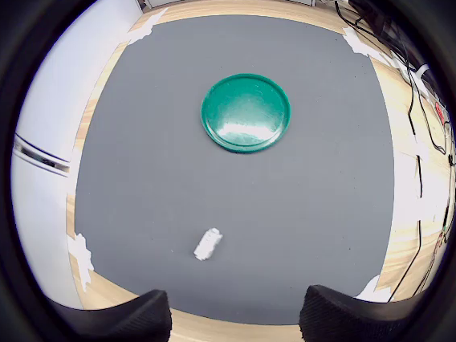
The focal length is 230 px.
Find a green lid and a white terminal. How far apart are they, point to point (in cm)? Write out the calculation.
Green lid: at (245, 108), depth ~ 21.2 cm
White terminal: at (211, 238), depth ~ 17.6 cm
Gap in the image plane ~ 11.7 cm
Depth gap = 21.2 - 17.6 = 3.6 cm
Total distance = sqrt(gap in the image plane**2 + depth gap**2) = sqrt(11.7**2 + 3.6**2) = 12.2 cm
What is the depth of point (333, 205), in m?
0.191
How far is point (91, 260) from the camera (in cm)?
20.7
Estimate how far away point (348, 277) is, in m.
0.174
